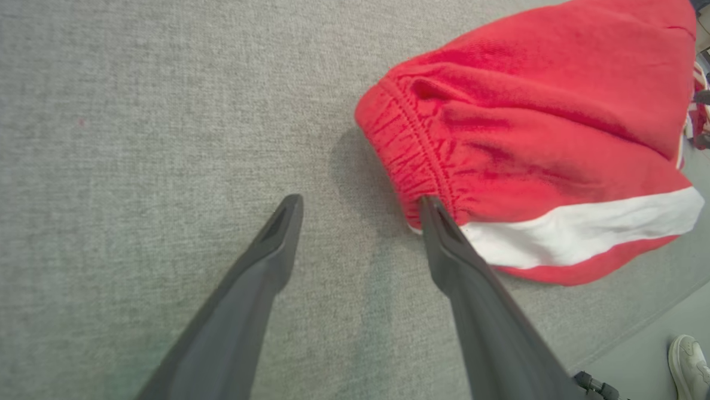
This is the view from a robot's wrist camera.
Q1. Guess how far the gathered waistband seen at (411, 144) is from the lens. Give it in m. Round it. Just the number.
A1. 0.10

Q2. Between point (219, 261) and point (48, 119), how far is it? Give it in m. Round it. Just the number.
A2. 0.07

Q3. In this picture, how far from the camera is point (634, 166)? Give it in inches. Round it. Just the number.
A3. 5

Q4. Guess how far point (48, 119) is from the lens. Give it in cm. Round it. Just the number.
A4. 9

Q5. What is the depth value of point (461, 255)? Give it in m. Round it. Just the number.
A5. 0.08

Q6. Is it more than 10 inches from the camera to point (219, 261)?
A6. no

